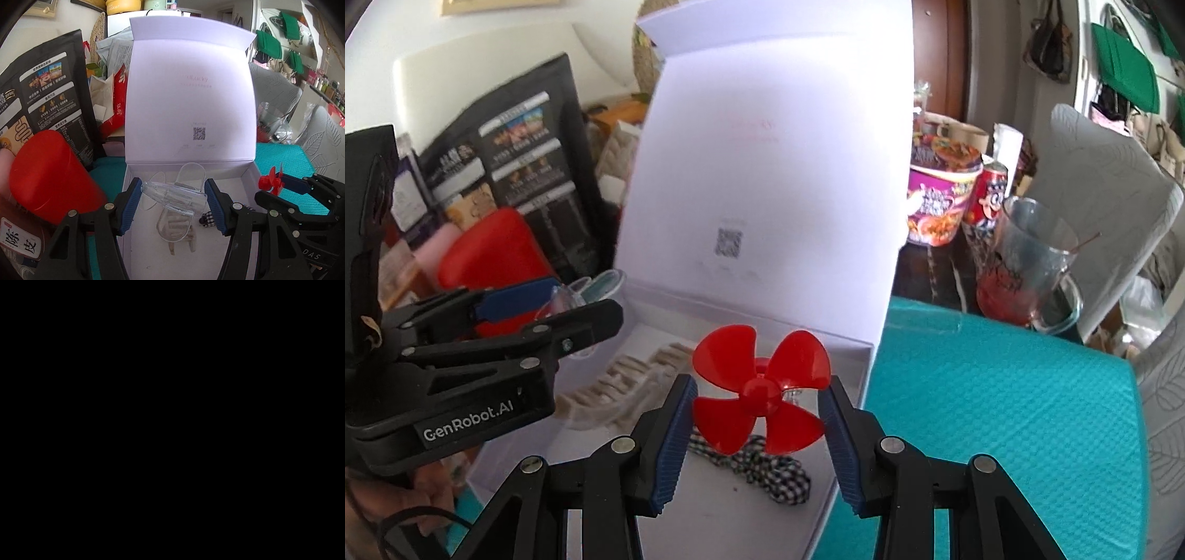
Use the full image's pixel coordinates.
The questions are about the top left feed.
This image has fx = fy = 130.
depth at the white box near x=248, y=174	21.3cm
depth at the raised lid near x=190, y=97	18.7cm
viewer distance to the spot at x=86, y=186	13.1cm
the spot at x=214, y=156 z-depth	19.7cm
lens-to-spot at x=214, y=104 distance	19.0cm
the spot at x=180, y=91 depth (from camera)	18.6cm
